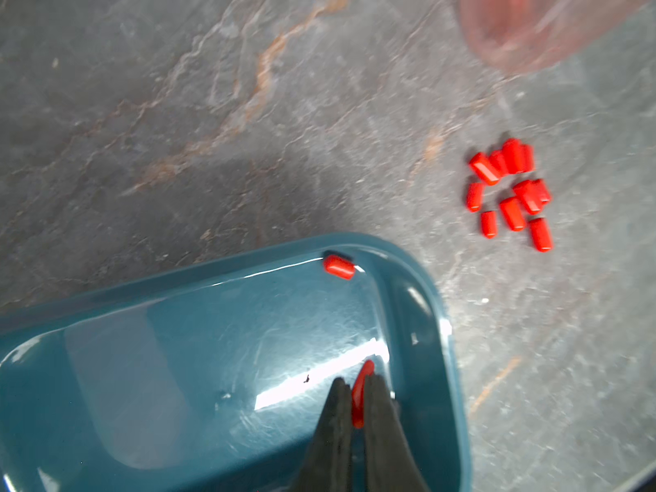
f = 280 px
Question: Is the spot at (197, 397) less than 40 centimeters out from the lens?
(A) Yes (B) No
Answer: (A) Yes

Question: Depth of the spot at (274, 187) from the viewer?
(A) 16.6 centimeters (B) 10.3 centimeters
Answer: (A) 16.6 centimeters

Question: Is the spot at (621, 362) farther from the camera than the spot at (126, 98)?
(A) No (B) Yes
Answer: (B) Yes

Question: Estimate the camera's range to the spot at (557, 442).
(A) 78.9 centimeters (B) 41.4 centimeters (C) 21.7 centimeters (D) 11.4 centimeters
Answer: (C) 21.7 centimeters

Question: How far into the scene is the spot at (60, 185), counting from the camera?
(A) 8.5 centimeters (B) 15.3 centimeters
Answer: (B) 15.3 centimeters

